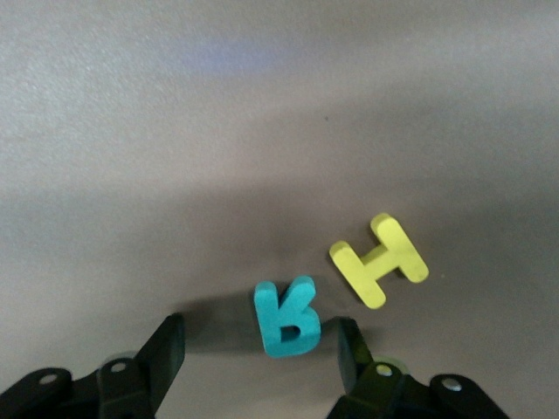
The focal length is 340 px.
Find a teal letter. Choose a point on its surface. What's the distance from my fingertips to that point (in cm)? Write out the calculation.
Where the fingertips would meet: pixel (261, 341), depth ~ 16.4 cm
Teal letter: pixel (290, 325), depth ~ 14.1 cm
Ahead = object depth - fingertip depth = 14.1 - 16.4 = -2.3 cm
Right of the fingertips ~ 1.4 cm
Down from the fingertips ~ -1.5 cm
Straight-line distance = sqrt(ahead**2 + right**2 + down**2) = sqrt((-2.3)**2 + 1.4**2 + (-1.5)**2) = 3.1 cm
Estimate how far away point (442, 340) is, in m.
0.154
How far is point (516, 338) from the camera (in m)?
0.154
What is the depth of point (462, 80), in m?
0.122
